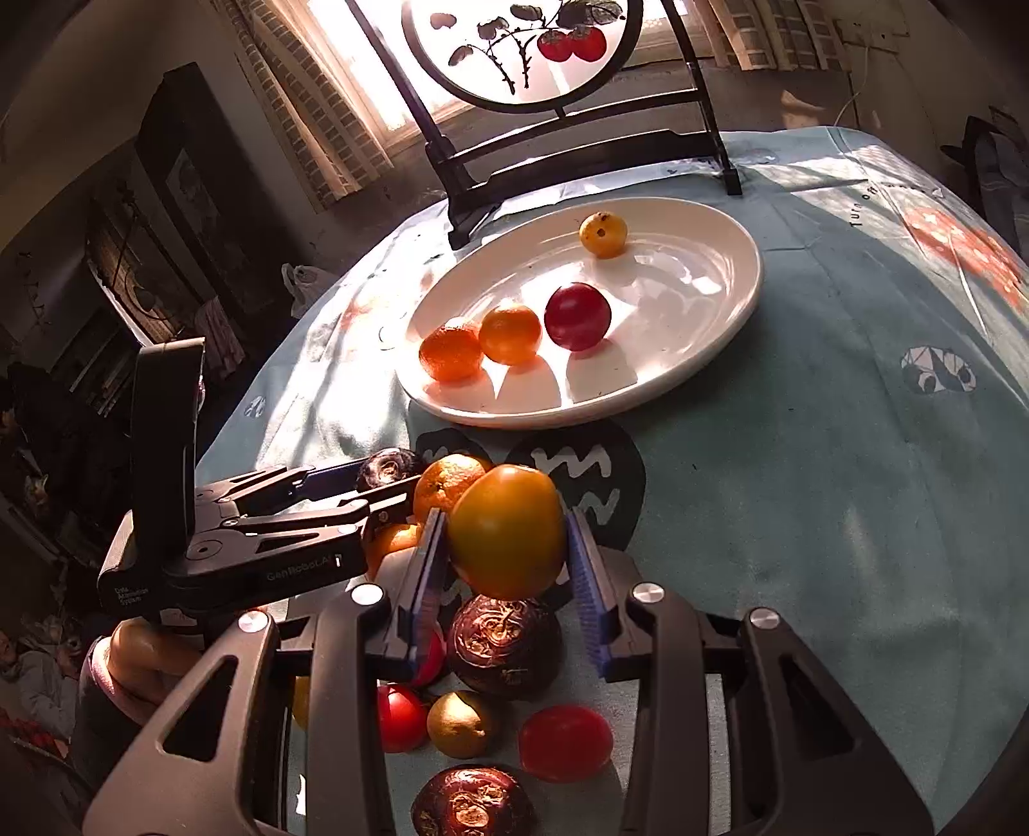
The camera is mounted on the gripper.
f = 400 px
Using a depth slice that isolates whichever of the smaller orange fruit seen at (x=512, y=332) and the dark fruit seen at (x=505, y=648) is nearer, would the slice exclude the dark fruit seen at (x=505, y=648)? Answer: no
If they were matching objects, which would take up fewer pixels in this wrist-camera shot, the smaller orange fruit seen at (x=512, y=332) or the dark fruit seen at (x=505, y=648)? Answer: the smaller orange fruit
